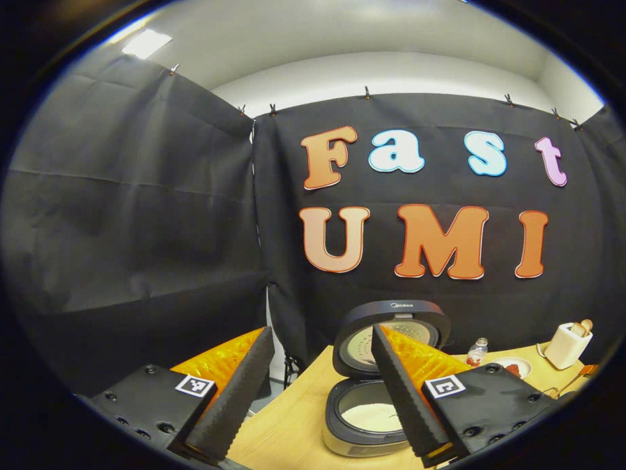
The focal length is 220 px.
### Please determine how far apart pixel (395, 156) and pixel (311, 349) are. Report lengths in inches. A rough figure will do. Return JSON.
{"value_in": 44}

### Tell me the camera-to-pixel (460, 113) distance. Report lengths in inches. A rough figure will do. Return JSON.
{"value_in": 25}

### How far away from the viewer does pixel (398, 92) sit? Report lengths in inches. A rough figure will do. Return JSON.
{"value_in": 29}

